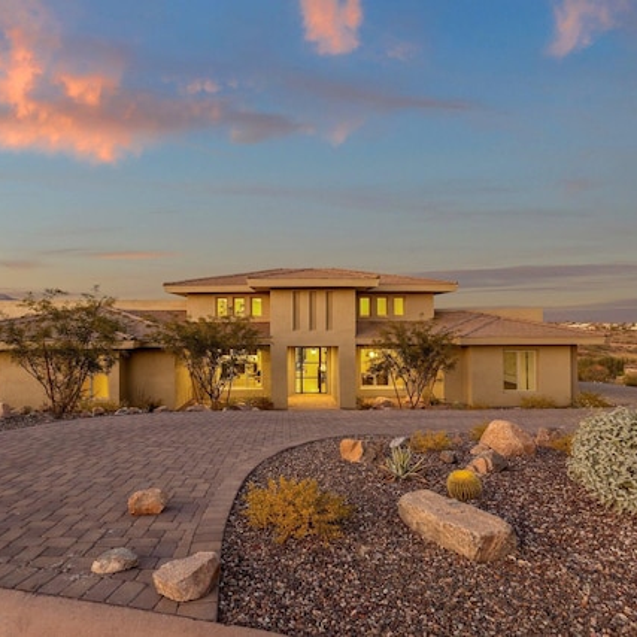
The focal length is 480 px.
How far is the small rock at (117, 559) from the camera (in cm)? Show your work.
Endpoints: (90, 568), (137, 555)
True size ≈ 41.8 cm
Size in the image = √((137 - 90)² + (568 - 555)²) = 49 px
Distance from the camera = focal length · true size / size in the image = 480 · 41.8 / 49 = 409.5 cm
